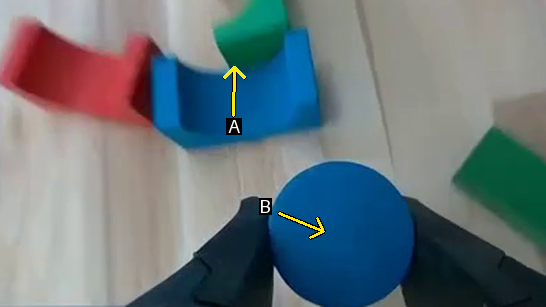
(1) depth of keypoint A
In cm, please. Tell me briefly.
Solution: It's about 18.2 cm away.
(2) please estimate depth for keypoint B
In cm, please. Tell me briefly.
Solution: Estimated at 9.0 cm.
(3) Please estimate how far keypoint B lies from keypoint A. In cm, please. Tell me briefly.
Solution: 10.8 cm
